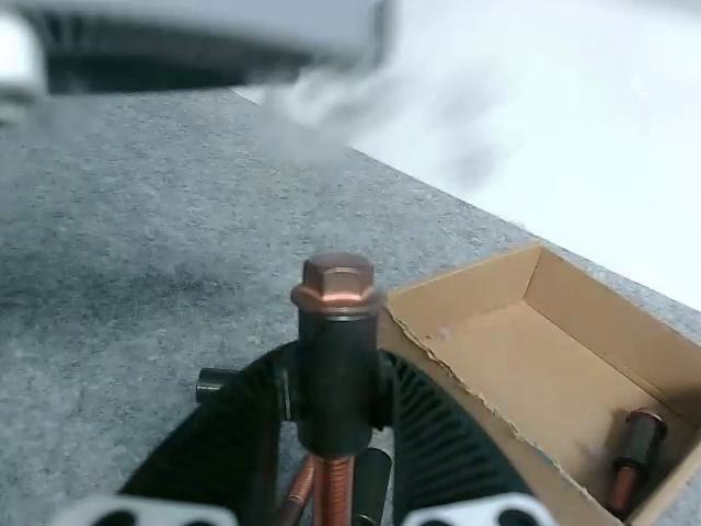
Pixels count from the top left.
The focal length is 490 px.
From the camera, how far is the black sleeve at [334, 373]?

111 mm

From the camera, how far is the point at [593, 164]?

466 mm

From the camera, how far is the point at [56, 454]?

216 mm

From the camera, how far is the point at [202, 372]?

260 mm

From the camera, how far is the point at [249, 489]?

83 mm

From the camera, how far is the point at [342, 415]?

114 mm

